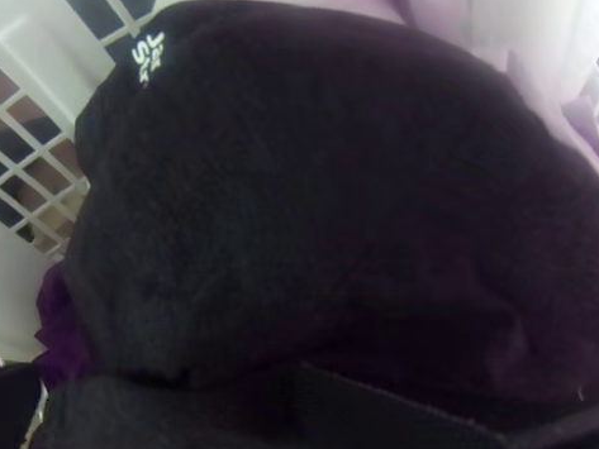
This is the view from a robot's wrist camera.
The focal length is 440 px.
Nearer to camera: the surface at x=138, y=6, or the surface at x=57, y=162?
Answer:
The surface at x=138, y=6
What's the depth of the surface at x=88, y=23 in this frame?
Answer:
17.6 cm
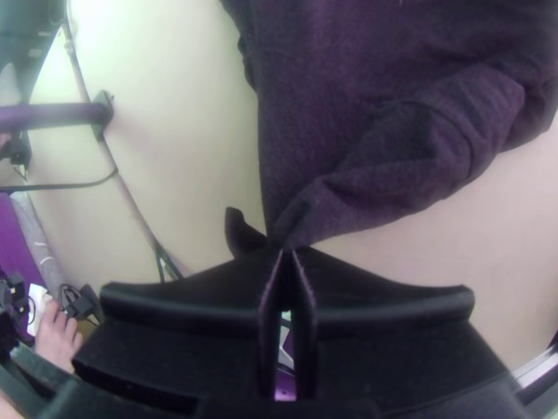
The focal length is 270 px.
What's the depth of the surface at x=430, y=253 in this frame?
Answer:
20.4 cm
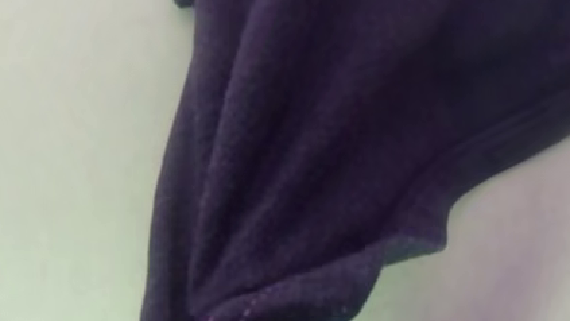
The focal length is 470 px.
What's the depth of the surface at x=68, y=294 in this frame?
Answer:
25.5 cm
